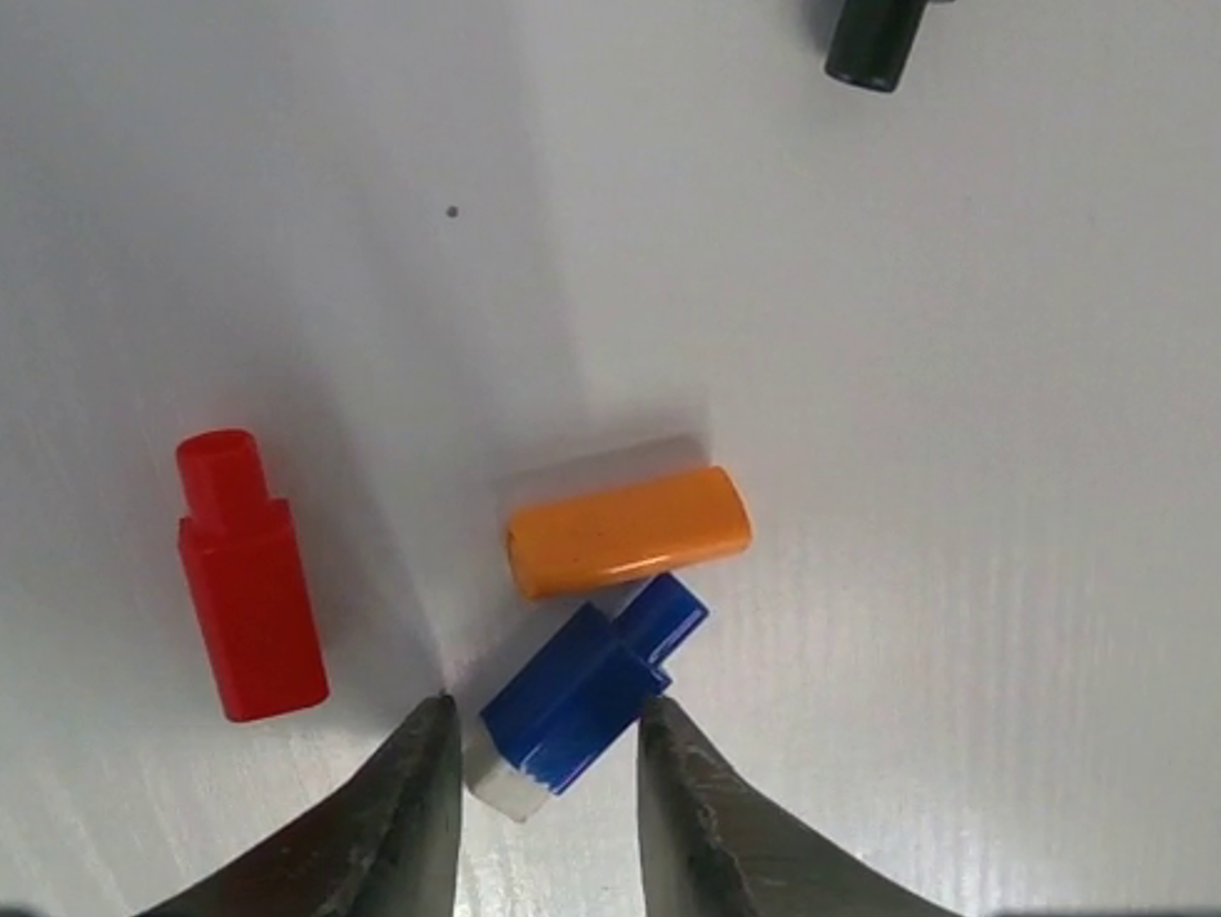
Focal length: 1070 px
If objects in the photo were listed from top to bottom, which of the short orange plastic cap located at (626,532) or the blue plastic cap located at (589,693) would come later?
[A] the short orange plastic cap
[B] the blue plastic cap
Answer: [B]
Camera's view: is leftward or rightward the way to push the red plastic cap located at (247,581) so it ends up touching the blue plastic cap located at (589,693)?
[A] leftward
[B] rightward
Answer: [B]
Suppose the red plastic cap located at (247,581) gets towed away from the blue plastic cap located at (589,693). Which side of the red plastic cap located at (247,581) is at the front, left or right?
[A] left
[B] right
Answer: [A]
